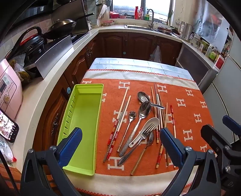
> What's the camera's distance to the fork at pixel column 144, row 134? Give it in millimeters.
~267 millimeters
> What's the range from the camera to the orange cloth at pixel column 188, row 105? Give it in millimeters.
~339 millimeters
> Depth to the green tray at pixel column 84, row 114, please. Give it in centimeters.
~30.8 centimeters
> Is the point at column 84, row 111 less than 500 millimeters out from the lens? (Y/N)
Y
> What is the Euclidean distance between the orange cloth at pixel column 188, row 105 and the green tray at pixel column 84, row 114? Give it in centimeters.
~44.0 centimeters
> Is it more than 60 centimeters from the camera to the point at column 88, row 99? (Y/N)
N
